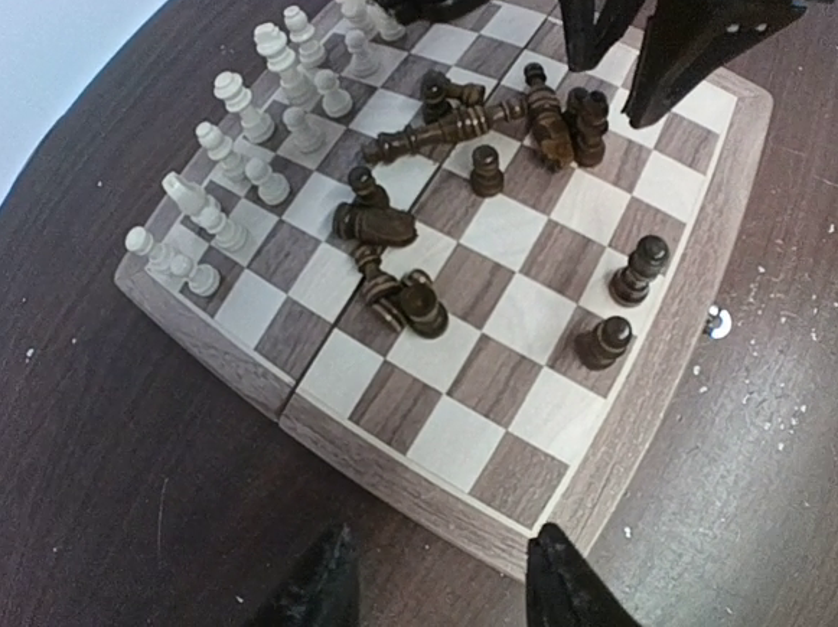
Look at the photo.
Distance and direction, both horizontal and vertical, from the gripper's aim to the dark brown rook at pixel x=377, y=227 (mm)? left: 29 mm, up: 27 mm
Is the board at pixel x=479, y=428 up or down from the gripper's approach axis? down
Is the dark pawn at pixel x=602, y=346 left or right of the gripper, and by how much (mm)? right: 56 mm
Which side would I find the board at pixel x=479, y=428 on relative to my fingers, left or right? right
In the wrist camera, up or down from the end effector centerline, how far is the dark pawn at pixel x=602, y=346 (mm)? up: 3 mm
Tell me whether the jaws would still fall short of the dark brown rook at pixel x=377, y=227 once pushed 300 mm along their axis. no
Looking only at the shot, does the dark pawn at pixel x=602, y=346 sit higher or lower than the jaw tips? higher
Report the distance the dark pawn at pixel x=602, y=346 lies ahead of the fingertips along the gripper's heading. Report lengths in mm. 79 mm
